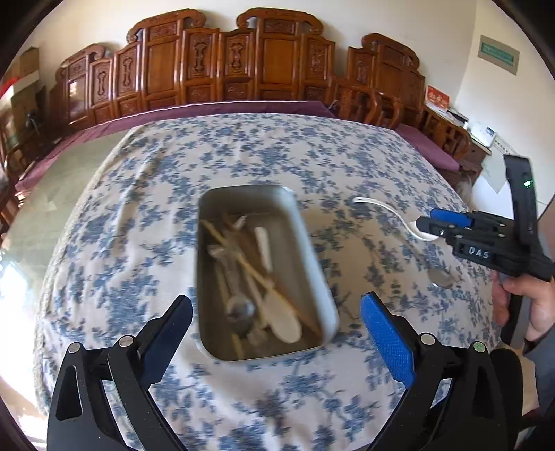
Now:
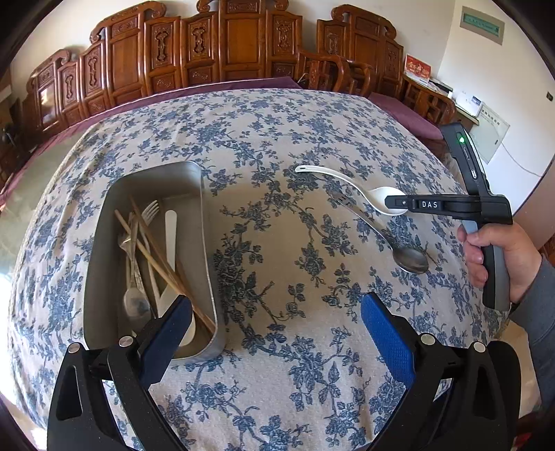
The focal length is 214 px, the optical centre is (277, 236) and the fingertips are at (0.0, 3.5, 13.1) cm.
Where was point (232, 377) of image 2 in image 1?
[324, 367]
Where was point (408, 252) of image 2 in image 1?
[438, 272]
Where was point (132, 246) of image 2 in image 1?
[229, 256]
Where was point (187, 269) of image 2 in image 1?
[282, 279]
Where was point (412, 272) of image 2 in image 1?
[441, 288]
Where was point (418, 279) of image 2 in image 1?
[444, 293]
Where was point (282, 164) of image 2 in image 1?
[342, 194]
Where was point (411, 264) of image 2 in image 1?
[440, 282]
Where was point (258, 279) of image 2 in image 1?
[340, 289]
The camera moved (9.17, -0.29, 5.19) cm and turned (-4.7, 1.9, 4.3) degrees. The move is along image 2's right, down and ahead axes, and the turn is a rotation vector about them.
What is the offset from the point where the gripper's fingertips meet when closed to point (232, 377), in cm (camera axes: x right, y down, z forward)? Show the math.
In image 1: (324, 367)
Lens distortion: too large to triangulate
Depth: about 15.1 cm
Right of the camera: about -3.9 cm
Down from the camera: about 12.2 cm
From the fingertips = (right, down, depth) - fingertips = (-3.9, 12.2, 15.1) - (0.0, 3.5, 13.1) = (-3.9, 8.7, 2.0) cm
Between the fingers? no
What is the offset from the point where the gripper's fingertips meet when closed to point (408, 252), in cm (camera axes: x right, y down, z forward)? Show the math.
In image 1: (438, 272)
Lens distortion: too large to triangulate
Depth: about 23.5 cm
Right of the camera: about 16.8 cm
Down from the camera: about 2.0 cm
From the fingertips = (right, down, depth) - fingertips = (16.8, 2.0, 23.5) - (0.0, 3.5, 13.1) = (16.8, -1.5, 10.4) cm
Between the fingers? no
